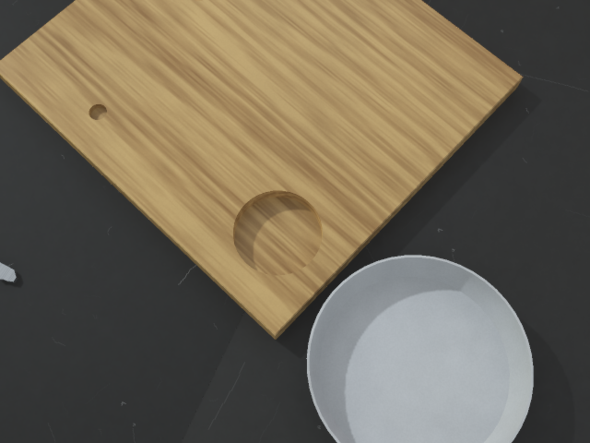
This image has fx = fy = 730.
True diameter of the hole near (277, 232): 4.2 cm
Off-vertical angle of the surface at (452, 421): 90 degrees
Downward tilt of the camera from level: 70 degrees
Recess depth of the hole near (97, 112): 0.4 cm
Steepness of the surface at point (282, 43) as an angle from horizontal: 0 degrees
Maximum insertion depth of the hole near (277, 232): 0.9 cm
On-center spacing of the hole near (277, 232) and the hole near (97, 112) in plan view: 11.0 cm
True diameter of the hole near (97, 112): 0.9 cm
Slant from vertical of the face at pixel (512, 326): 15 degrees
